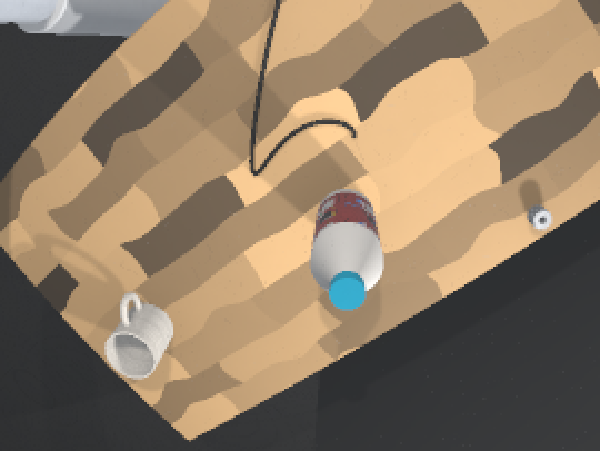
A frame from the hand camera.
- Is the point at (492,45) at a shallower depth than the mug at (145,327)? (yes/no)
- Yes.
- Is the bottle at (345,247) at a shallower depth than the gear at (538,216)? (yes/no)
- Yes.
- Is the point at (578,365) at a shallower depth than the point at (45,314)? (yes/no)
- Yes.
